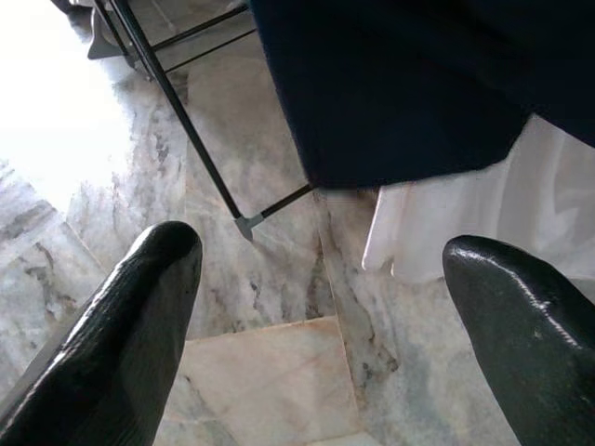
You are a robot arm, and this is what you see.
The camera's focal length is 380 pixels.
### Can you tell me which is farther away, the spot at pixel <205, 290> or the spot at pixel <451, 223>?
spot at pixel <205, 290>

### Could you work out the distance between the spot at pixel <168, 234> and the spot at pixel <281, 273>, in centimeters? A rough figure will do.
71

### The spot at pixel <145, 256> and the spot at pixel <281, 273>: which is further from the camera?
spot at pixel <281, 273>

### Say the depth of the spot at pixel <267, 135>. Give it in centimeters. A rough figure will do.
99

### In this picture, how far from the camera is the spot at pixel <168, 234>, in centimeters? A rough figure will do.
9

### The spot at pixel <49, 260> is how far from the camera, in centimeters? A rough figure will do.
85

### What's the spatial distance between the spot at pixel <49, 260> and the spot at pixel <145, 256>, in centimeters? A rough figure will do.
95

